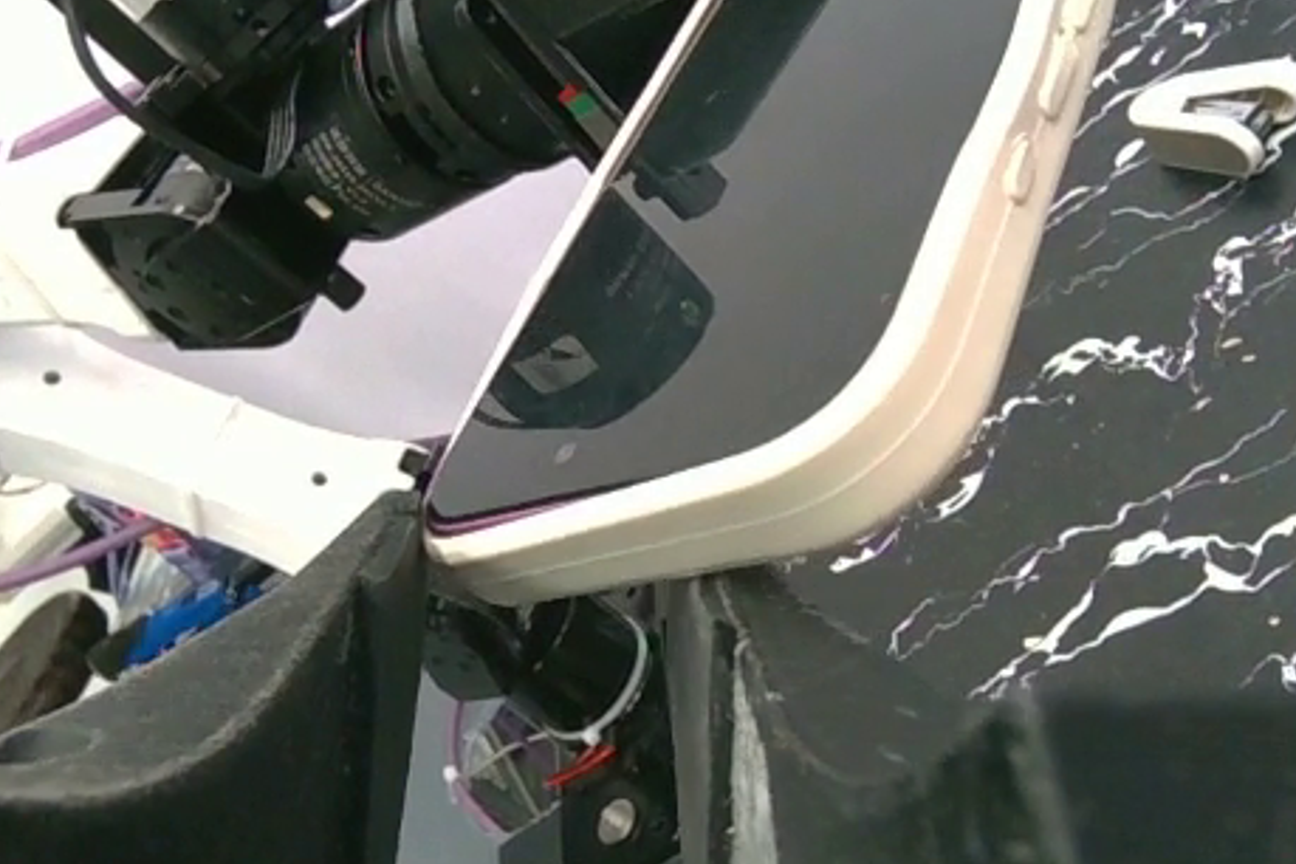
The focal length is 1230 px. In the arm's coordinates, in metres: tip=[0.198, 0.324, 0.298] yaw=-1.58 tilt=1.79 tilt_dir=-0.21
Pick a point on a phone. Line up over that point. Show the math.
Phone: at (729, 402)
Where the gripper would land: (547, 518)
Gap right in the image ≈ 0.036 m
Gap up in the image ≈ -0.027 m (measured in the arm's xy plane; from this camera angle, the point appears above the landing spot)
Image right, in the arm's axes = (cos(yaw), sin(yaw)) = (cos(-1.58), sin(-1.58)) = (-0.009, -1.000)
Image up, in the arm's axes = (-sin(yaw), cos(yaw)) = (1.000, -0.009)
Move = gap right × image right + gap up × image up = 0.036 × (-0.009, -1.000) + (-0.027) × (1.000, -0.009) = (-0.027, -0.036) m
New position = tip + move = (0.198, 0.324) + (-0.027, -0.036) = (0.171, 0.288) m
Distance to move = √((-0.027)² + (-0.036)²) = 0.045 m
Lined up before moving (within 0.02 m)? 0.045 ≥ 0.02, so no
